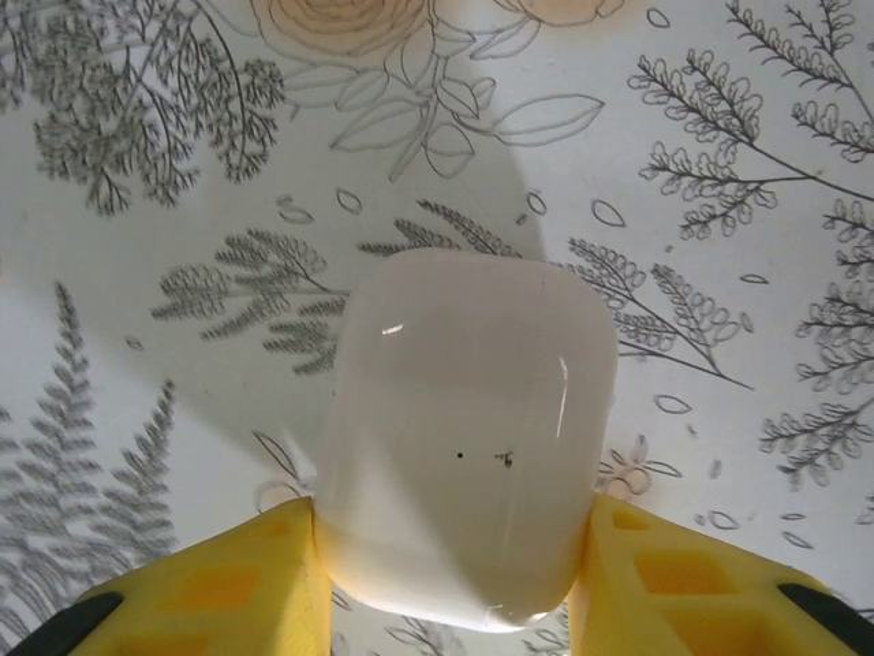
Q1. Exceeds 3 centimetres in width: the white charging case?
A1. Yep

Q2. Give me the depth of the white charging case.
A2. Roughly 8.0 centimetres

